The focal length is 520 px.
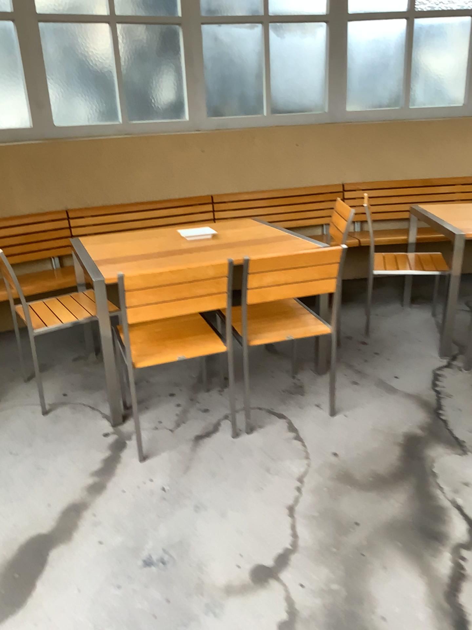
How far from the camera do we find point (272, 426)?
2.47 m

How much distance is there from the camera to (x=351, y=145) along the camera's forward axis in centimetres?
420

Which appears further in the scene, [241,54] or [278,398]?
[241,54]

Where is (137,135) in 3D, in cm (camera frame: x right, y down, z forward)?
(-71, -125, 379)

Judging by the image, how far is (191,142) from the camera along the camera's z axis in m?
3.92

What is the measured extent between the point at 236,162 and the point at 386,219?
128cm

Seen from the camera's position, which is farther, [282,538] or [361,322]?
[361,322]

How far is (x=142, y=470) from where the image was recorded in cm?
219

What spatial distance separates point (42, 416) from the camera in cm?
263

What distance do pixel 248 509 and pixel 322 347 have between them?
4.50 ft

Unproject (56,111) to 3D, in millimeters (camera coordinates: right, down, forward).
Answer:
(-1227, -1356, 3590)

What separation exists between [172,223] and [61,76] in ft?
4.06

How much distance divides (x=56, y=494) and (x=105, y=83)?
9.32ft

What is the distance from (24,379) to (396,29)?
3.69 metres

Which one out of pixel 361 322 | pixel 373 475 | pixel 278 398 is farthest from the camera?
pixel 361 322

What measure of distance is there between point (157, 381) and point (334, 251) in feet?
4.03

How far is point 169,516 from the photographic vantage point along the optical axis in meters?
1.92

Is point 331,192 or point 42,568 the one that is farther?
point 331,192

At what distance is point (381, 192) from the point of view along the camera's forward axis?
4164 millimetres

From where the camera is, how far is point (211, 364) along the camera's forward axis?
3.04 metres

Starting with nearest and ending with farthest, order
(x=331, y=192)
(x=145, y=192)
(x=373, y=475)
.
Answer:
(x=373, y=475) → (x=145, y=192) → (x=331, y=192)

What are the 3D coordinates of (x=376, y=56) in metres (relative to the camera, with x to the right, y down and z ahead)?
(1.11, -1.97, 4.09)

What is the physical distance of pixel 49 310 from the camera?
110 inches
